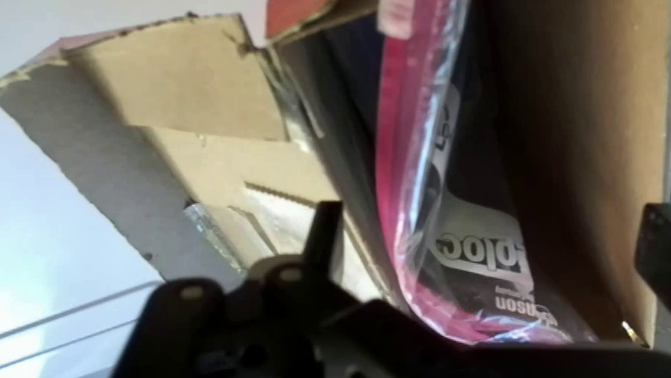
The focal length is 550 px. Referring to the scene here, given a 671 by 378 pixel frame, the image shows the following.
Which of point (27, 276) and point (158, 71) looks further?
point (27, 276)

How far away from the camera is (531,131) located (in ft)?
1.041

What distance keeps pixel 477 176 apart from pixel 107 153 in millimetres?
175

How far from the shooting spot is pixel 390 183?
0.155m

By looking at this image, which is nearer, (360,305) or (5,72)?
(360,305)

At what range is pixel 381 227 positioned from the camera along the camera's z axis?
17.0 cm

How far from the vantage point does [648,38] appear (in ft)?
0.492

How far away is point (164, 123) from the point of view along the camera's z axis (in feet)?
0.620

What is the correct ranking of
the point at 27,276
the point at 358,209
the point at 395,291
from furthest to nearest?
the point at 27,276, the point at 395,291, the point at 358,209

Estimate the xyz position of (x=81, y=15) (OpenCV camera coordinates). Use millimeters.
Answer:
(-151, -104, 339)

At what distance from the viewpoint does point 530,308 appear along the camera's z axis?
219 millimetres

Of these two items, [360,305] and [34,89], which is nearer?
[360,305]

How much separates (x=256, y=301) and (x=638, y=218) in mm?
165

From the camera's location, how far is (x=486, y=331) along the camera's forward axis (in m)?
0.213

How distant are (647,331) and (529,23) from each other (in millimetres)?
158

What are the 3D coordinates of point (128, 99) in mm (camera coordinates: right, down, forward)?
(-69, -30, 191)

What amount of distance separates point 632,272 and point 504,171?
0.093 m

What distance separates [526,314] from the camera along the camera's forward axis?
0.709 feet

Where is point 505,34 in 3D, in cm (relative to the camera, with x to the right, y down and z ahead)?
(9.8, -8.9, 30.5)

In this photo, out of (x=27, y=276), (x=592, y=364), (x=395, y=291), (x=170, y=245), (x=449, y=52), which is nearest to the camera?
(x=592, y=364)

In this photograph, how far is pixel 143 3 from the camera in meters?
0.337

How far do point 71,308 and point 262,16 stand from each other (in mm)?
327

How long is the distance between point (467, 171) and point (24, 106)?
196 mm
